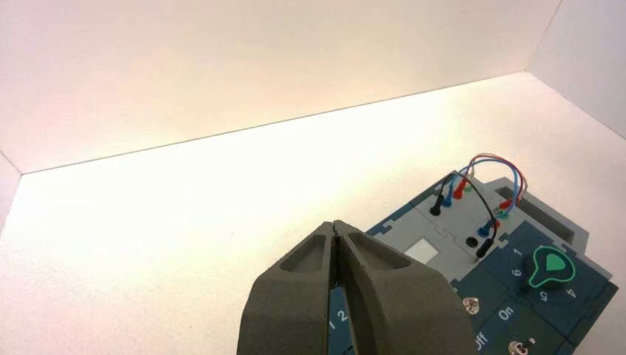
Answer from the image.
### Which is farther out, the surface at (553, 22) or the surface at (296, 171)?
The surface at (553, 22)

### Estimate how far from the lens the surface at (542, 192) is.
54.5 centimetres

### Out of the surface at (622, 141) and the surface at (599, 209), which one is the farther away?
The surface at (622, 141)

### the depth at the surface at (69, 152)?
56.2 centimetres

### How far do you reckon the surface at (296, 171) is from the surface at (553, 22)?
67.4 centimetres

